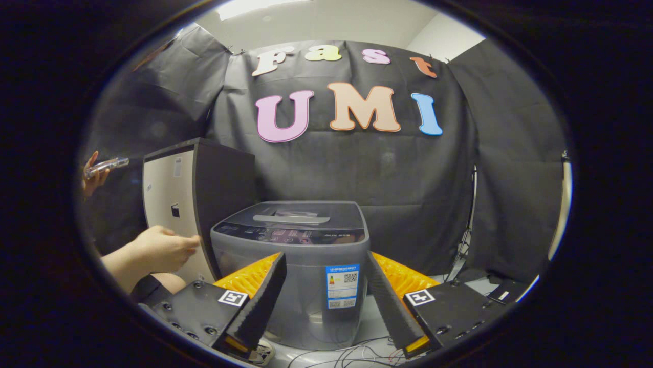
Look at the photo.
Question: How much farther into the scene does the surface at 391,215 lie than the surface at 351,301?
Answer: Just about 43.3 centimetres.

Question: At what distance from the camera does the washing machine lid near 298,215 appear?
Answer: About 43.3 centimetres.

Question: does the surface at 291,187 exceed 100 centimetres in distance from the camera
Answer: No.

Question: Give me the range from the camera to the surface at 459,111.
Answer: It's roughly 67.4 centimetres from the lens.

